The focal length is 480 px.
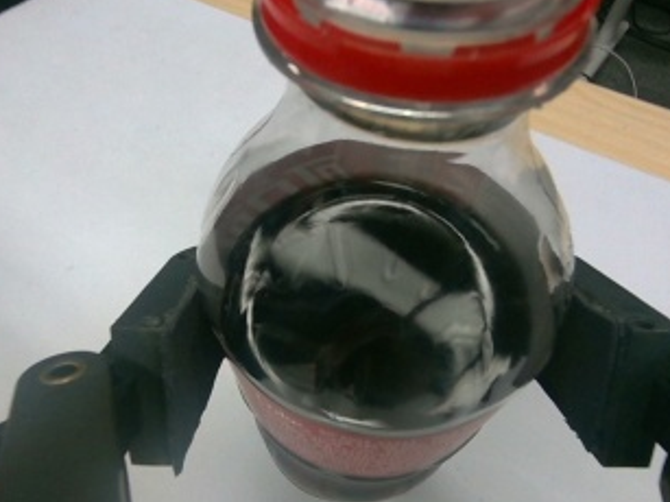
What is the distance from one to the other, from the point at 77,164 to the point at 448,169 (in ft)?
0.932

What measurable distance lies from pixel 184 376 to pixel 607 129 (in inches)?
12.41

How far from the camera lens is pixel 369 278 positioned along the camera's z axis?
0.218 ft

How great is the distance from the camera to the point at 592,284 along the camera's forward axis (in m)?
0.085

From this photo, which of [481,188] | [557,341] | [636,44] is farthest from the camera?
[636,44]

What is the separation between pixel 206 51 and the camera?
354 millimetres

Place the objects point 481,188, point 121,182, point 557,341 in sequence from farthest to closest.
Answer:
1. point 121,182
2. point 557,341
3. point 481,188

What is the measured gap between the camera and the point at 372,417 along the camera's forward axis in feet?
0.237

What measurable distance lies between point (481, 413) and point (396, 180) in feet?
0.130

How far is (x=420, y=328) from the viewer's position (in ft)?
0.223

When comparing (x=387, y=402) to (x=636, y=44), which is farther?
(x=636, y=44)

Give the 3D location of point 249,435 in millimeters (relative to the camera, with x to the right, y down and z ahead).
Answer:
(-35, 75, 193)

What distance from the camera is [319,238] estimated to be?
66mm

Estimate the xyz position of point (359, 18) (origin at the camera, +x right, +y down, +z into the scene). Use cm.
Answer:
(0.2, -2.2, 4.5)

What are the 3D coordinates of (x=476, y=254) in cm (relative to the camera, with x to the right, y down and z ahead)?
(2.0, 0.0, 6.6)

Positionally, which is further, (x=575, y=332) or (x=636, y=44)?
(x=636, y=44)

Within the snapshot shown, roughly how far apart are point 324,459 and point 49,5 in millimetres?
464

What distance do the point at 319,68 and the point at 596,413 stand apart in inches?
2.72

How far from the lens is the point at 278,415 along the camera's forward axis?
0.263ft

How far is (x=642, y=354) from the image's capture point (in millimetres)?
71

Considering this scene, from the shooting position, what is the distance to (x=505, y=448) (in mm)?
189

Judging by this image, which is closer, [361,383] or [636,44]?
[361,383]

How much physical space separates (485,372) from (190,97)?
11.99 inches
